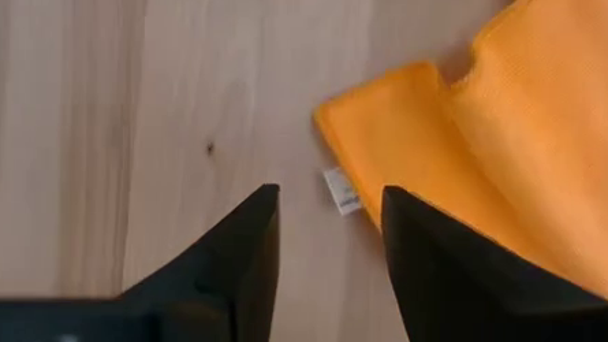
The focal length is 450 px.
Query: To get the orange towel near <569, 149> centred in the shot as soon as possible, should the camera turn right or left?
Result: right
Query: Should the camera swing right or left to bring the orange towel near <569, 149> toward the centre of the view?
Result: right
